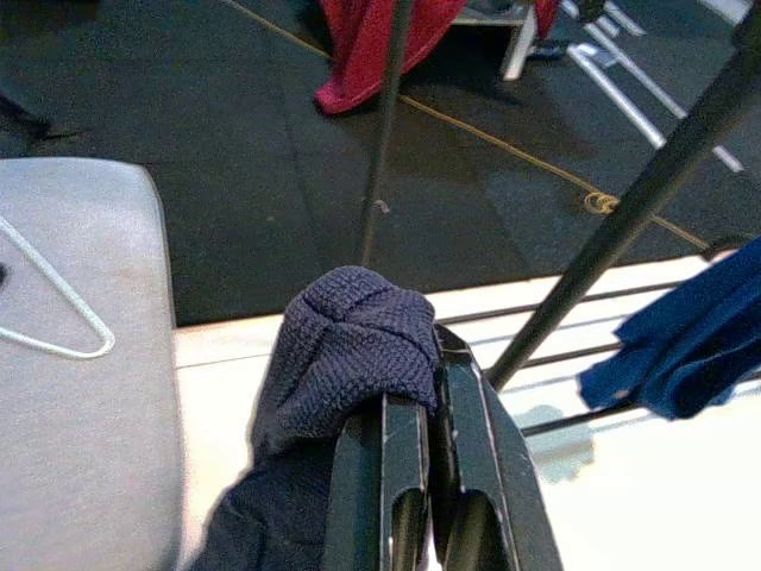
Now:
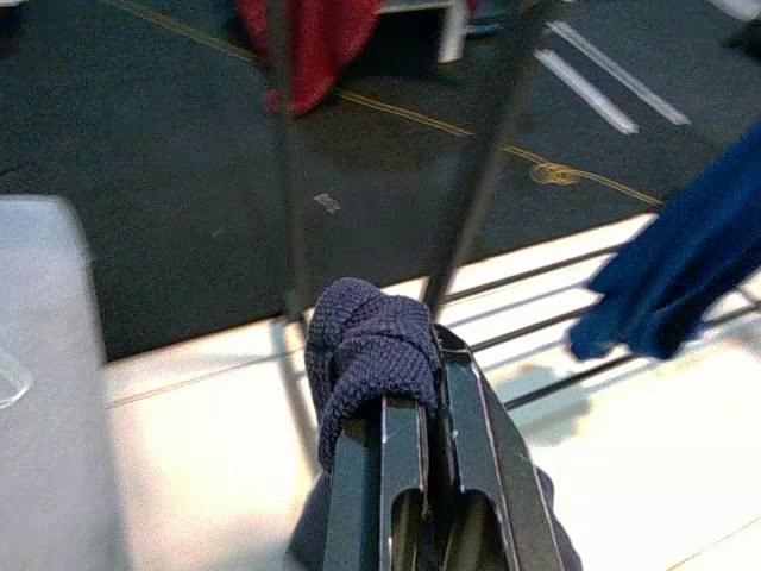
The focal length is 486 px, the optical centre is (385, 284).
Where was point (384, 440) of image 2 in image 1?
on the gripper
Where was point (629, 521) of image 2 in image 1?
out of view
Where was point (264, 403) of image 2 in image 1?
hidden
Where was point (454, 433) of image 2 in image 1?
on the gripper
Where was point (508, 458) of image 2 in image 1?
on the gripper
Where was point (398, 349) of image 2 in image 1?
on the gripper
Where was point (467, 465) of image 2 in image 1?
on the gripper
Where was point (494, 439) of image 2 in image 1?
on the gripper
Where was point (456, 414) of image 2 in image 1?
on the gripper
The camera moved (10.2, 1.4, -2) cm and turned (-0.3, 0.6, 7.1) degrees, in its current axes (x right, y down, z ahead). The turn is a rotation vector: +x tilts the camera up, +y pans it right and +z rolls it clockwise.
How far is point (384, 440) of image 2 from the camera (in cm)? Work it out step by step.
Same point in image 1: it moves with the camera, so can't triangulate
Depth by eye ≈ 7.0 cm
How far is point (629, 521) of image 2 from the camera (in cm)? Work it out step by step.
Same point in image 1: out of view, so can't triangulate
Depth by eye ≈ 77.9 cm
